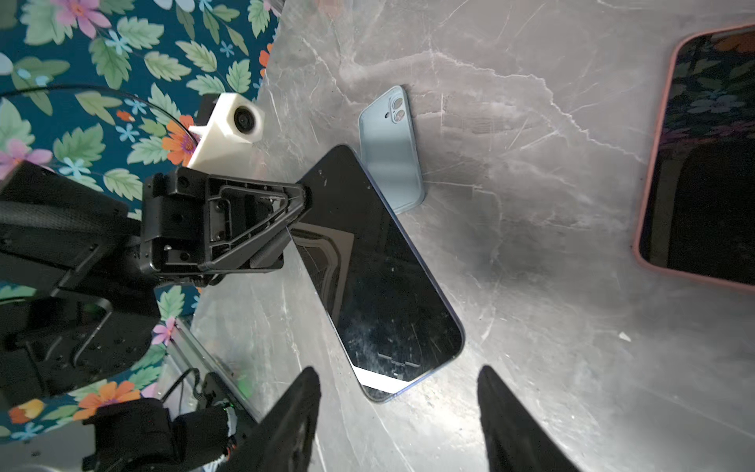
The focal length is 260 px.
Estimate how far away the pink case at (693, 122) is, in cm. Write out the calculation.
Actual span ≈ 15.7 cm
Edge pixels: (693, 34), (693, 278)
Span in pixels = 278 - 34 = 244 px
Distance = focal length · actual span / span in pixels = 260 · 15.7 / 244 = 16.7 cm
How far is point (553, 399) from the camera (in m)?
0.19
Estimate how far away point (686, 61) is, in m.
0.18
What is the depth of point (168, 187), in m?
0.18
